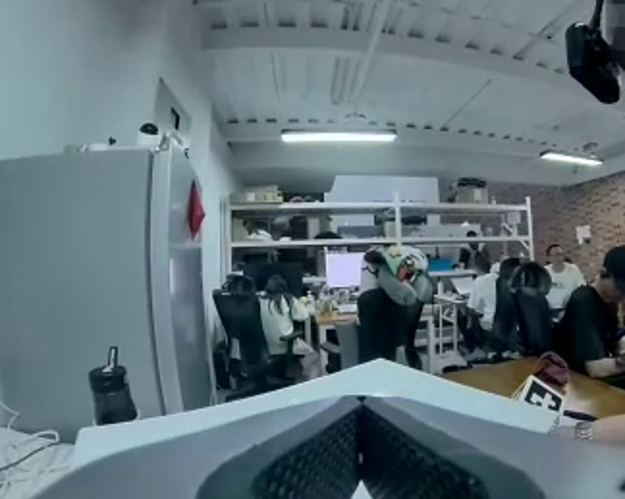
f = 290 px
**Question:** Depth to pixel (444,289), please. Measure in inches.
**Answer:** 124.9 inches

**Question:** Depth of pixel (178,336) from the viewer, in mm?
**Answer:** 717 millimeters

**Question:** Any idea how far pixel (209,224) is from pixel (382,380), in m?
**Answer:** 2.626 meters

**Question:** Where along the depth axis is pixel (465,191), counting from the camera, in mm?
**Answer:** 3353 millimeters

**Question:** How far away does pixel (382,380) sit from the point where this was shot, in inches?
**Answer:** 15.4 inches

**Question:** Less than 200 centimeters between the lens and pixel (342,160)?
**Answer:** No

